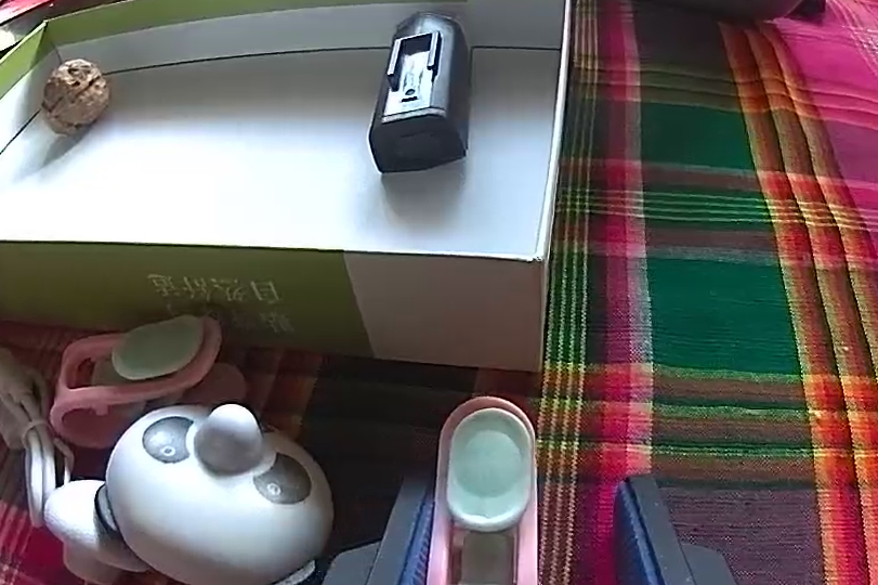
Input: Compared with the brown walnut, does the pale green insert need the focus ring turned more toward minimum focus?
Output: yes
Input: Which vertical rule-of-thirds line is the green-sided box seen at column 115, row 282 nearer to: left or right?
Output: left
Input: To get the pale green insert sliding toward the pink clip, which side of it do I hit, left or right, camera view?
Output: right
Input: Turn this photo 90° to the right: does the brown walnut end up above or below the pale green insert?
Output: above
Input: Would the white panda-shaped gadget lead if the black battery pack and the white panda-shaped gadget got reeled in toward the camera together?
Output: yes
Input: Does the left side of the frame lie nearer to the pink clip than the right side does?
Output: yes
